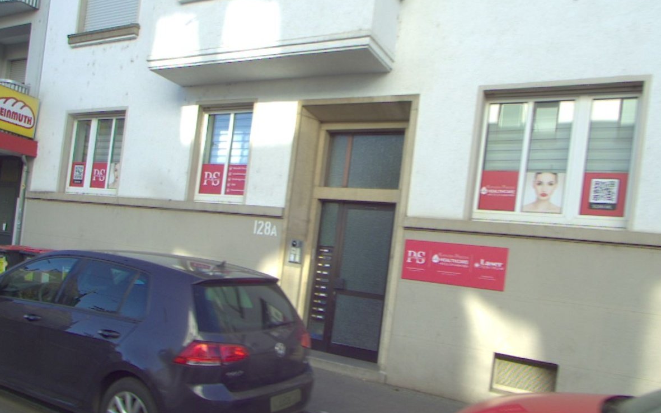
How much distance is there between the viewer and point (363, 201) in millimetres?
8170

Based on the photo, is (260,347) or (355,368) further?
(355,368)

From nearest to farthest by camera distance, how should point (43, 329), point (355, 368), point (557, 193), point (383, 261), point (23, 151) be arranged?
1. point (43, 329)
2. point (557, 193)
3. point (355, 368)
4. point (383, 261)
5. point (23, 151)

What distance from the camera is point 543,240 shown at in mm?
6574

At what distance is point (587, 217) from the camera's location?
6.65 metres

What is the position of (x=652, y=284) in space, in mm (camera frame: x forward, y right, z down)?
(6046, 3408, 813)

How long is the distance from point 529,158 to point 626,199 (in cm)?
123

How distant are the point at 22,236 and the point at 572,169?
407 inches

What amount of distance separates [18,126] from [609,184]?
1068 centimetres

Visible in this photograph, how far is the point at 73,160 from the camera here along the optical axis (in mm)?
11194

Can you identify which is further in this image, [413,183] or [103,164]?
[103,164]

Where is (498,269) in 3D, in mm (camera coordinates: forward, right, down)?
(6764, 2020, 743)

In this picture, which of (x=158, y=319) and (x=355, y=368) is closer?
(x=158, y=319)

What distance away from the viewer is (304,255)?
848cm

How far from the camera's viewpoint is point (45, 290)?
4471 millimetres

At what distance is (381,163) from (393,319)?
2.34m

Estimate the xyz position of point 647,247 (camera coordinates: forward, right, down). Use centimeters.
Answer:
(609, 336, 44)

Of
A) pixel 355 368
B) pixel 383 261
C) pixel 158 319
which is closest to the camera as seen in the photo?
pixel 158 319

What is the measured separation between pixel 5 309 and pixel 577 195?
20.4 ft

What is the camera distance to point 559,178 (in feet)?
22.5

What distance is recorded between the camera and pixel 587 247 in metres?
6.37

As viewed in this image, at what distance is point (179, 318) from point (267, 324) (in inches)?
29.7

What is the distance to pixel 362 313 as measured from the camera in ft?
26.5
